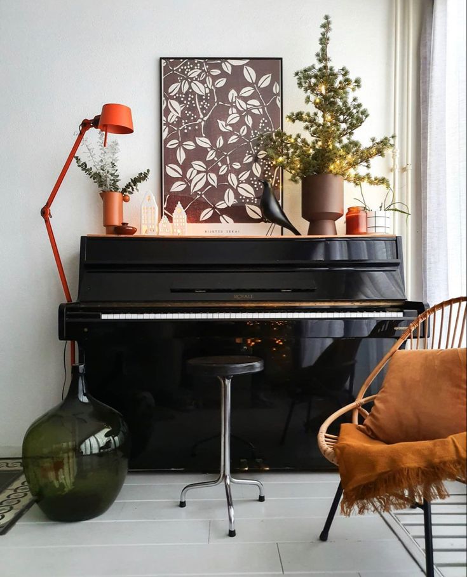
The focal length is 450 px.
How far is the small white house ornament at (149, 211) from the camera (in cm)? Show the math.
Edge pixels: (149, 192), (149, 235)
Physical span ≈ 25.5 cm
Span in the image = 235 - 192 = 43 px
Depth = focal length × physical span / span in the image = 450 × 25.5 / 43 = 266.9 cm
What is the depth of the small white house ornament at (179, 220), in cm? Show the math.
Edge pixels: (179, 202), (179, 235)
Physical span ≈ 19.9 cm
Span in the image = 235 - 202 = 33 px
Depth = focal length × physical span / span in the image = 450 × 19.9 / 33 = 271.4 cm
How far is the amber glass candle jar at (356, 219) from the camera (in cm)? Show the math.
Edge pixels: (356, 206), (356, 235)
Physical span ≈ 16.6 cm
Span in the image = 235 - 206 = 29 px
Depth = focal length × physical span / span in the image = 450 × 16.6 / 29 = 257.6 cm
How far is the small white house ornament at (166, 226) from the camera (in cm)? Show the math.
Edge pixels: (165, 215), (165, 235)
Physical span ≈ 11.8 cm
Span in the image = 235 - 215 = 20 px
Depth = focal length × physical span / span in the image = 450 × 11.8 / 20 = 265.5 cm
